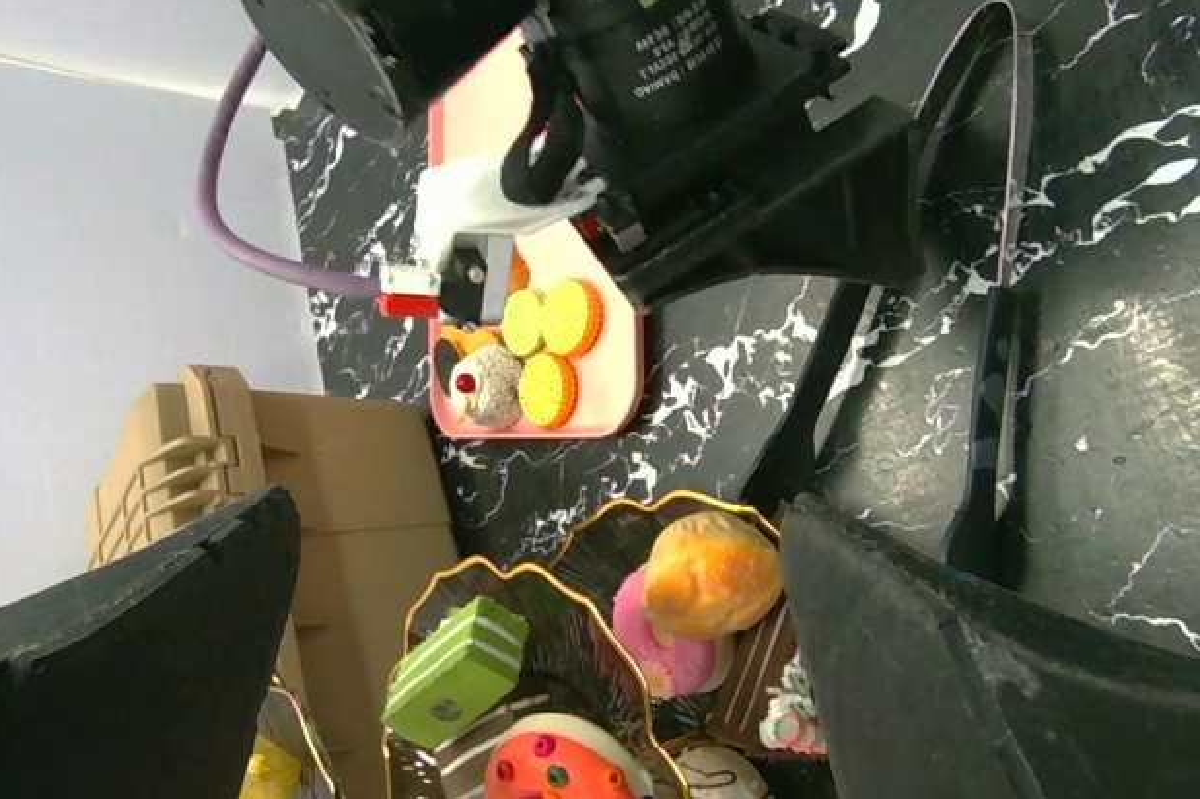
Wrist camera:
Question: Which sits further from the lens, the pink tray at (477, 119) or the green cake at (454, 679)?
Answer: The pink tray.

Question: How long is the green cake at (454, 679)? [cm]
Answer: ~7.3 cm.

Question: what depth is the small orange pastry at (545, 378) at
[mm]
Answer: ~536 mm.

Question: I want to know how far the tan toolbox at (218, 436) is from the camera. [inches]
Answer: ~20.6 in.

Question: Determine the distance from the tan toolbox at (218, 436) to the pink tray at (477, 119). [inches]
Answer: ~11.5 in.

